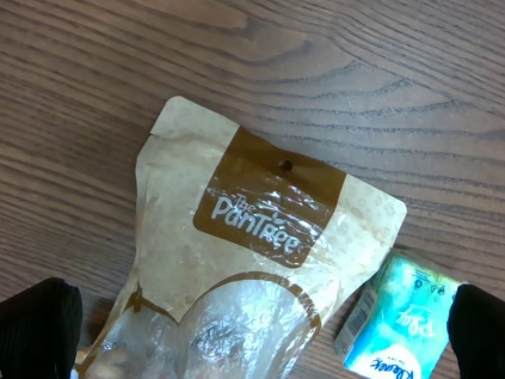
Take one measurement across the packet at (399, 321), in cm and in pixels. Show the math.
Actual size: about 5.5 cm
Endpoints: (360, 300), (444, 346)
Size in pixels = sqrt((444 - 360)^2 + (346 - 300)^2) = 96 px
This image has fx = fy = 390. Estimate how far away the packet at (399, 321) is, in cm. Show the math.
Distance = focal length * actual size / size in pixels = 390 * 5.5 / 96 = 22.3 cm
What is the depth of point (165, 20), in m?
0.23
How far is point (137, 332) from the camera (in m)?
0.21
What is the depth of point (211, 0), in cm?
22.4
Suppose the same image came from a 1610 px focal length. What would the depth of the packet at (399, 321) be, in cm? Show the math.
Distance = focal length * actual size / size in pixels = 1610 * 5.5 / 96 = 92.2 cm
